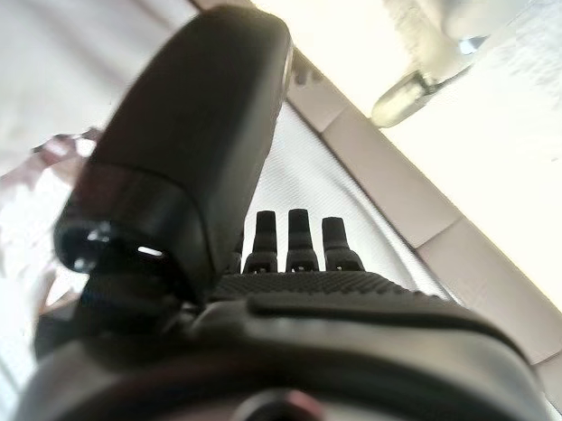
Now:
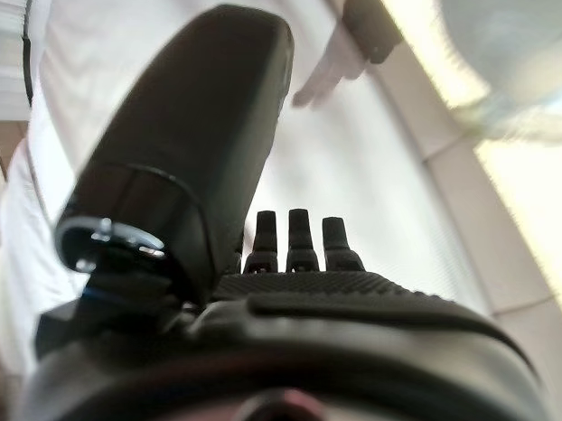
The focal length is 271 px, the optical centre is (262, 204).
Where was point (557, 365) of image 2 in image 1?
[468, 286]
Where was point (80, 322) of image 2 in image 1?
on the gripper
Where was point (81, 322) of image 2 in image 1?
on the gripper
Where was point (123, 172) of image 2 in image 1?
on the gripper
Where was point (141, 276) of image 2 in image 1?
on the gripper
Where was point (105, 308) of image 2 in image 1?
on the gripper
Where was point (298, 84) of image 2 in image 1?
hidden
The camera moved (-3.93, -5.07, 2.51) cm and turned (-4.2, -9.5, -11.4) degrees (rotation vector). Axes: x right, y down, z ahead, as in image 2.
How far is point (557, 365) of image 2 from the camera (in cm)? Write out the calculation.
Match in image 1: (468, 286)
Lens distortion: too large to triangulate
Estimated depth ≈ 35.4 cm
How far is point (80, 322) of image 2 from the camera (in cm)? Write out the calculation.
Match in image 1: it moves with the camera, so can't triangulate
Estimated depth ≈ 5.2 cm
